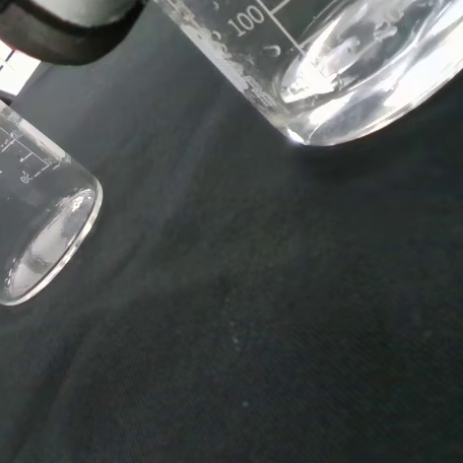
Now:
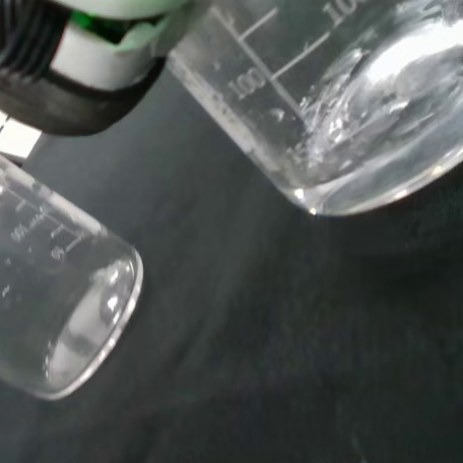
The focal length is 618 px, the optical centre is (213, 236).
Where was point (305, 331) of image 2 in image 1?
[216, 245]
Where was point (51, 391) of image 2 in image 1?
[10, 299]
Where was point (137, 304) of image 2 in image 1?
[92, 227]
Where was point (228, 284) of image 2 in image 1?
[167, 209]
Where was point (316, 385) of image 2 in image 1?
[215, 285]
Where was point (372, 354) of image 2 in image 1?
[259, 260]
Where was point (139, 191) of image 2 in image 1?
[111, 130]
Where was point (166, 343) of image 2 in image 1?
[110, 258]
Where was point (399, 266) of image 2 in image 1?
[294, 192]
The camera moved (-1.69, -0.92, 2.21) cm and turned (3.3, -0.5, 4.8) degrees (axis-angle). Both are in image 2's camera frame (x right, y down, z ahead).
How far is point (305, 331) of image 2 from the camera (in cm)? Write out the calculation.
Match in image 1: (216, 245)
Lens distortion: small
With the camera's turn undone = (216, 245) rotated by (-3.3, 0.5, -4.8) degrees = (224, 280)
Parallax in x = 224 - 305 = -81 px
Pixels from centre = 224 - 213 = 11 px
Depth = (focal length * move right - pixels from centre * move ahead) / parallax = (618 * (-1.69) - 11 * 2.21) / (-81) = (-1044.42 - 24.31) / (-81) = -1068.73 / (-81) = 13.2 cm
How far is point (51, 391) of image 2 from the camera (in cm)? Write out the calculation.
Match in image 1: (10, 299)
Lens distortion: small
With the camera's turn undone = (10, 299) rotated by (-3.3, 0.5, -4.8) degrees = (22, 352)
Parallax in y = 352 - 391 = -39 px
Pixels from centre = 352 - 236 = 116 px
Depth = (focal length * move down - pixels from centre * move ahead) / parallax = (618 * (-0.92) - 116 * 2.21) / (-39) = (-568.56 - 256.36) / (-39) = -824.92 / (-39) = 21.2 cm
